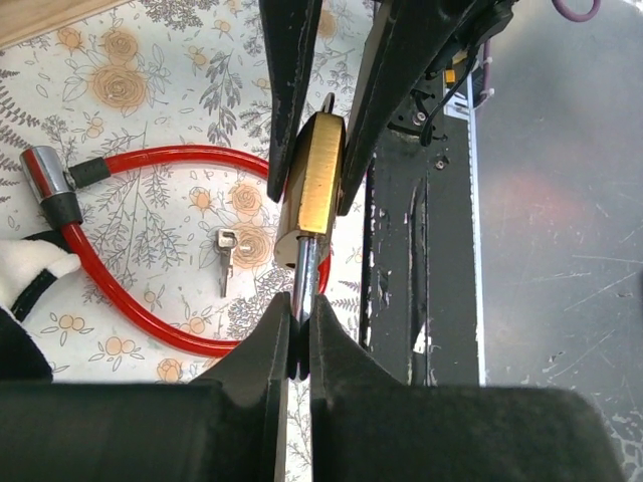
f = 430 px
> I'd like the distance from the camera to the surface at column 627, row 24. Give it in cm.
about 68.9 centimetres
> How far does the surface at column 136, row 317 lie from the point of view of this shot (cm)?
about 30.7 centimetres
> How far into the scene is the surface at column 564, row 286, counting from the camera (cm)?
about 48.9 centimetres
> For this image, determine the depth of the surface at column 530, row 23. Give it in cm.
about 59.6 centimetres
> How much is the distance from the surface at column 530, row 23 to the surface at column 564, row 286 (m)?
about 0.364 metres
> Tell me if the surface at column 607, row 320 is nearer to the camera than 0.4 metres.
no
